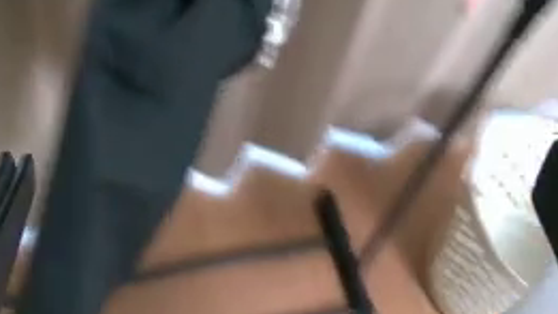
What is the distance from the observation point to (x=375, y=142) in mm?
1714

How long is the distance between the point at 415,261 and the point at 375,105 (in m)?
0.358

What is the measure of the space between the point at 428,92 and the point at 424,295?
1.437 feet

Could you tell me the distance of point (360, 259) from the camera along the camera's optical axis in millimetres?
1464

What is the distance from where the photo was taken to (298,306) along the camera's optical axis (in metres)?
1.455

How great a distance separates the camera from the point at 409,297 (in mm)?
1515

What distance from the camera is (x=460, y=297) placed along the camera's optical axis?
1.372 metres

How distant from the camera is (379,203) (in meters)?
1.637

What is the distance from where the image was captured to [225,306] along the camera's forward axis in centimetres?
142.5

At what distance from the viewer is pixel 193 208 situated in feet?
5.037

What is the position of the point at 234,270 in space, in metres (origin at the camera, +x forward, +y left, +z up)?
(1.473, 0.099, -0.240)

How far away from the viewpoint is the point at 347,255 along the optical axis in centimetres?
150.4

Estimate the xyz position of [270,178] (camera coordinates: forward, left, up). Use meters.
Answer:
(1.622, 0.025, -0.051)

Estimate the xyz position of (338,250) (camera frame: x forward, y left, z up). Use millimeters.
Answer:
(1514, -124, -204)

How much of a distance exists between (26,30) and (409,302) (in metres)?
0.949

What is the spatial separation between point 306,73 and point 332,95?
72 millimetres
